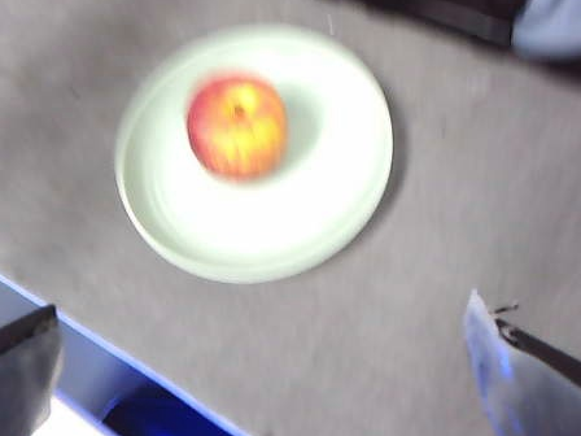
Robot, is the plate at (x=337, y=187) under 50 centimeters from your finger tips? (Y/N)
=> Y.
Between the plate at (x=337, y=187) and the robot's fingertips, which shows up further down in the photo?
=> The robot's fingertips.
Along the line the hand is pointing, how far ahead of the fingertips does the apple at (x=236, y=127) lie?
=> 0.25 meters.
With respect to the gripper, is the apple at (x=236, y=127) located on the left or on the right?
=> Left.
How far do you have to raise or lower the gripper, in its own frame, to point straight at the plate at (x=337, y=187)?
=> 0.06 meters down.
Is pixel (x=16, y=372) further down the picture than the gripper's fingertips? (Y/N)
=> Y.
